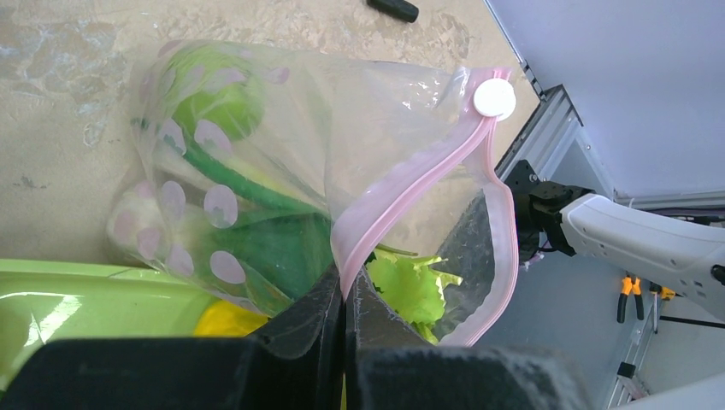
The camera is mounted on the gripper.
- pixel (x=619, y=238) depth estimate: 38 centimeters
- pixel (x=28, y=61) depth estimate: 31 centimeters
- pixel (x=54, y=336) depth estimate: 30 centimeters
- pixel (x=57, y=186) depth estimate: 31 centimeters
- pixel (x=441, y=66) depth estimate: 55 centimeters
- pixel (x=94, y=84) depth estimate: 33 centimeters
